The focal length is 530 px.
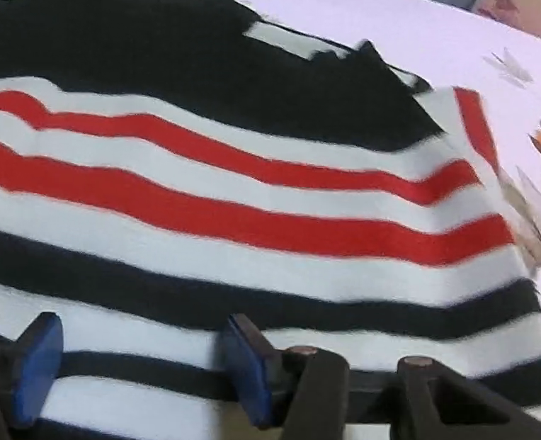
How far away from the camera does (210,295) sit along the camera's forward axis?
17.6 centimetres

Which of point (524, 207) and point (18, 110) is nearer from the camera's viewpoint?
point (18, 110)

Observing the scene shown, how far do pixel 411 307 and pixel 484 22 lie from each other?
0.405 m

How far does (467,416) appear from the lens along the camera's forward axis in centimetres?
8.3

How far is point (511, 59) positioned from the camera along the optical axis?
0.439 metres

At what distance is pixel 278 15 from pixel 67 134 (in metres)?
0.218

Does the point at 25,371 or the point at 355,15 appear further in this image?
the point at 355,15

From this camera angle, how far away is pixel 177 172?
0.203 meters

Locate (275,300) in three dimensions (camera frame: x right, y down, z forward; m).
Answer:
(0.002, 0.028, 0.182)

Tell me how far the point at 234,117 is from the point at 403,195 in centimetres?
8.6

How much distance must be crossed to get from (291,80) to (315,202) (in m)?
0.100

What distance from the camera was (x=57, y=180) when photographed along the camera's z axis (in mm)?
182

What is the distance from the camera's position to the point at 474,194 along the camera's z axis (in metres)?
0.235

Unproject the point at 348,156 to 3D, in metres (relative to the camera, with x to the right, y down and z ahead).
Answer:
(0.037, -0.029, 0.245)

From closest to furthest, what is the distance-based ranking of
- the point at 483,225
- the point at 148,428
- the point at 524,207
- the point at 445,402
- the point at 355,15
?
the point at 445,402, the point at 148,428, the point at 483,225, the point at 524,207, the point at 355,15

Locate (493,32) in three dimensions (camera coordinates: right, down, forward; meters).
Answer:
(0.232, -0.180, 0.470)

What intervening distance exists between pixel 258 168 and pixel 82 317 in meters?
0.098

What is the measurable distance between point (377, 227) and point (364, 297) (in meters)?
0.036

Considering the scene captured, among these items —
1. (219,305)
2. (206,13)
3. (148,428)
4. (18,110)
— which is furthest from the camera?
(206,13)

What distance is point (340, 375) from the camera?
0.305ft

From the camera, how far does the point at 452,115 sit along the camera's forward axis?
11.54 inches

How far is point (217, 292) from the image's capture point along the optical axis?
0.582 ft

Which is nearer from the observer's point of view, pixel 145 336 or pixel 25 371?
pixel 25 371
